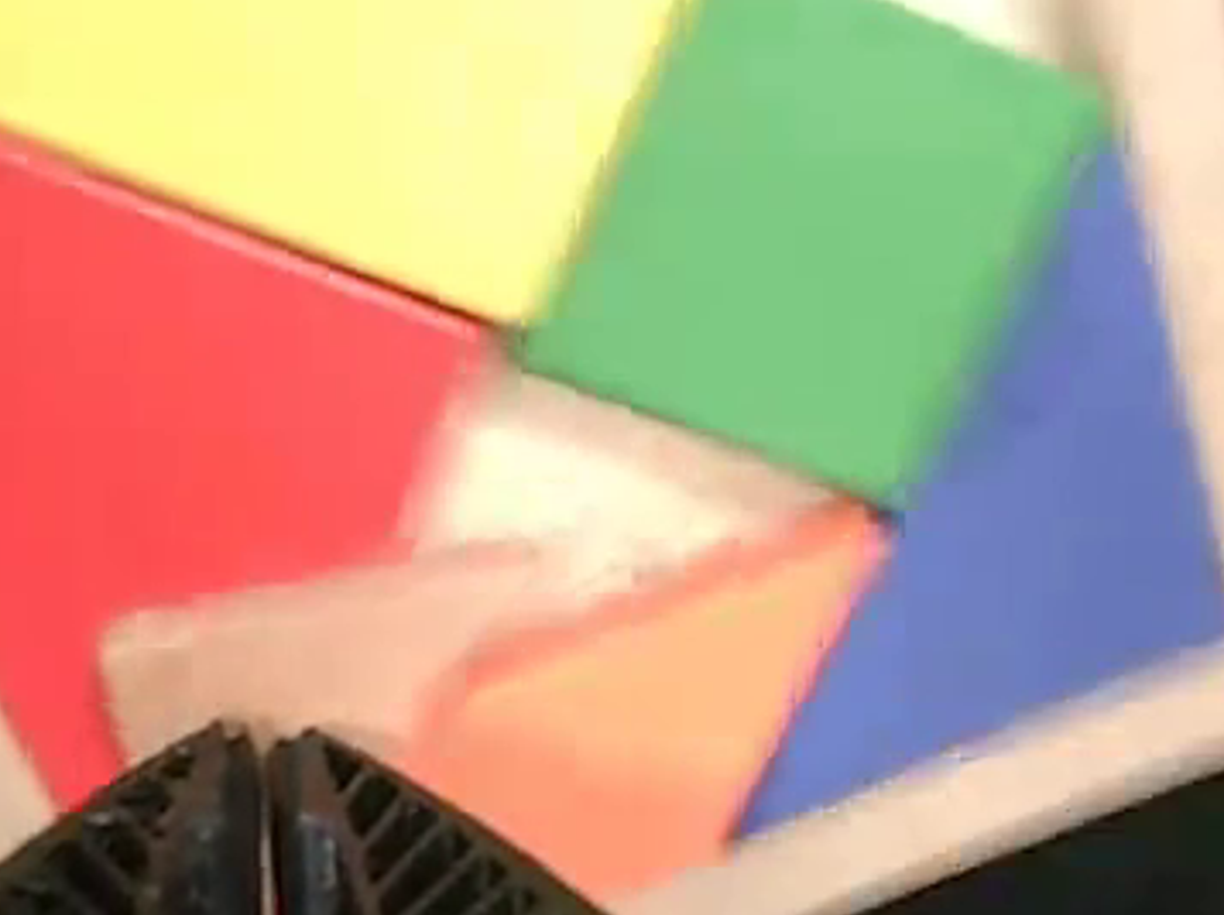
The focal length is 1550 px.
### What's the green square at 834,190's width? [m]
I'd say 0.034m.

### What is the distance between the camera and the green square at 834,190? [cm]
It's 12.2cm away.

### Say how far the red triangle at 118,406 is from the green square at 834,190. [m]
approx 0.059m

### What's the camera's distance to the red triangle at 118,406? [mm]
124mm from the camera.

